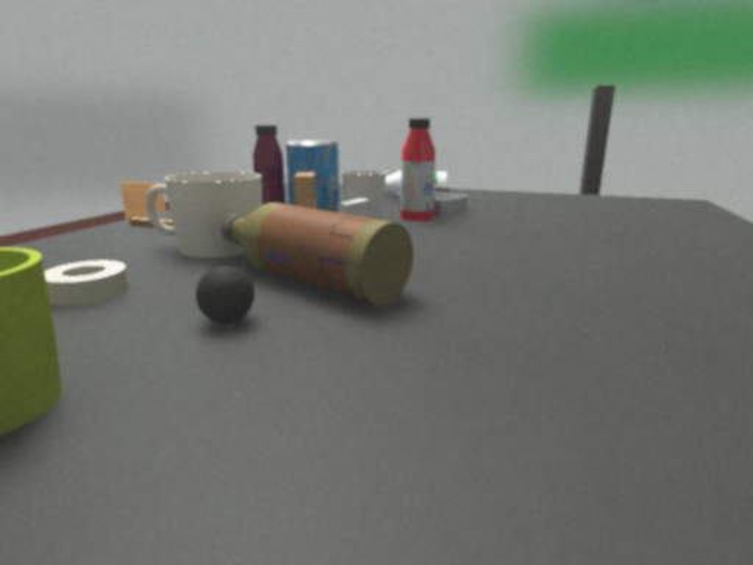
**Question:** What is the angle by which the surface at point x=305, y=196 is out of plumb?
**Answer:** 1 degree

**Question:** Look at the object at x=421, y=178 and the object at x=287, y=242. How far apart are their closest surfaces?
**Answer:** 25.6 cm

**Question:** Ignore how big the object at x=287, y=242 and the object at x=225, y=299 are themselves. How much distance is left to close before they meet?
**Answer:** 5.0 cm

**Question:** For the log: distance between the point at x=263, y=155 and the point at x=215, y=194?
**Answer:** 20.8 cm

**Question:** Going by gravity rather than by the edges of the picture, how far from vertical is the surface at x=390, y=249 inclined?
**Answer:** 0 degrees

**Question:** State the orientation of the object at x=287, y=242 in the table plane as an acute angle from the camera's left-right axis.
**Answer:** 40 degrees

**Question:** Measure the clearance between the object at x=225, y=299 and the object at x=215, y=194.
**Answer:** 15.8 cm

